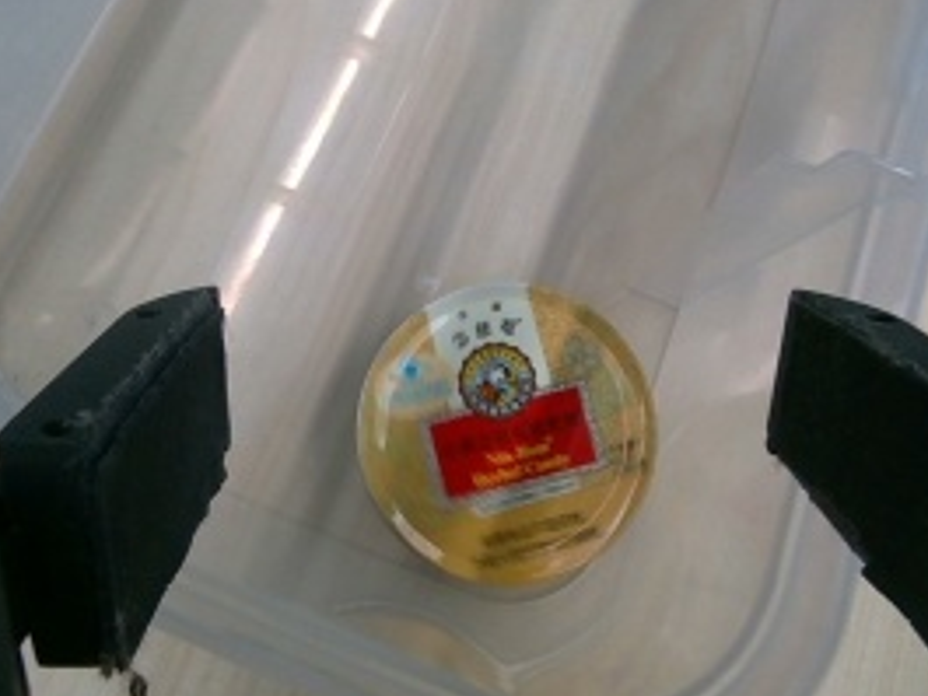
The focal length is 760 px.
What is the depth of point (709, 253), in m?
0.219
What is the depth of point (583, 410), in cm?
17.8
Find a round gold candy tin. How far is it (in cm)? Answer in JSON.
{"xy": [509, 410], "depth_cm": 17.7}
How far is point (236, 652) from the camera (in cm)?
18.9
